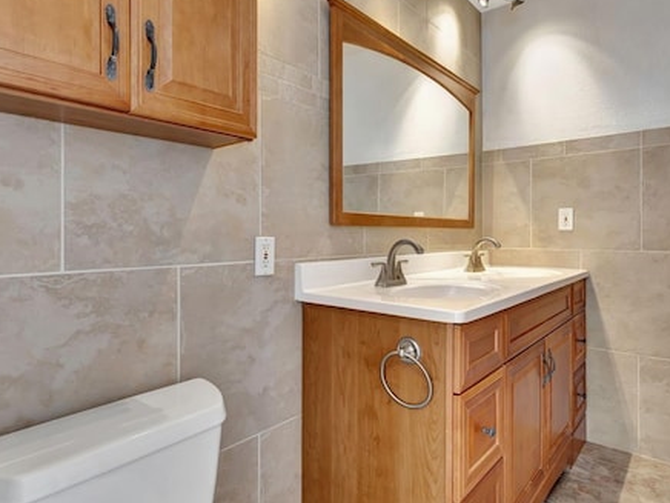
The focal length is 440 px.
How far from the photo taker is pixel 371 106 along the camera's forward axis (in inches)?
66.2

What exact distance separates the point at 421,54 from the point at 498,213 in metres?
1.03

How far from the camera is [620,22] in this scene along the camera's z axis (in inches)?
83.1

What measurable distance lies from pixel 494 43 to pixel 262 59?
1768 millimetres

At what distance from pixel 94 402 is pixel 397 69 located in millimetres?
1573

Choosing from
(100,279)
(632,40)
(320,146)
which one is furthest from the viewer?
(632,40)

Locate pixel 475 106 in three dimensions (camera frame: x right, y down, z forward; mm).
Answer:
(791, -810, 2438)

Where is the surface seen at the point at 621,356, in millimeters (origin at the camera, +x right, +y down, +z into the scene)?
(1414, 515, 2115)

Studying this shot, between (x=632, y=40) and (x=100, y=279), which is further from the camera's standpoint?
(x=632, y=40)

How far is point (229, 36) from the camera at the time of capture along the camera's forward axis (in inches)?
36.8

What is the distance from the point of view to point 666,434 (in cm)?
200

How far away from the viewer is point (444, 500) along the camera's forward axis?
3.52 ft

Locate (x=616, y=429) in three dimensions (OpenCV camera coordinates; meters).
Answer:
(1.40, 0.89, 2.13)

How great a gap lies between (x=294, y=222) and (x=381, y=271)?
395 millimetres

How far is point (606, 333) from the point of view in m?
2.15

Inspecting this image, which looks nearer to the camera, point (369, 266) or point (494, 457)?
point (494, 457)

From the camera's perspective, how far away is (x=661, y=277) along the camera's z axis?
78.6 inches

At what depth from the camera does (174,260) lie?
3.55 feet

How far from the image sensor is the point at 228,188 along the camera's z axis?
1192 mm

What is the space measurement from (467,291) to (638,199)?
3.88 ft

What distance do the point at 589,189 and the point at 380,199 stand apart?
122cm

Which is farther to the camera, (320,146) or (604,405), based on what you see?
(604,405)

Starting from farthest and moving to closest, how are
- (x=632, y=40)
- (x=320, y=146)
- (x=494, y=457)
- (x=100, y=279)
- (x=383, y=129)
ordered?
(x=632, y=40) → (x=383, y=129) → (x=320, y=146) → (x=494, y=457) → (x=100, y=279)
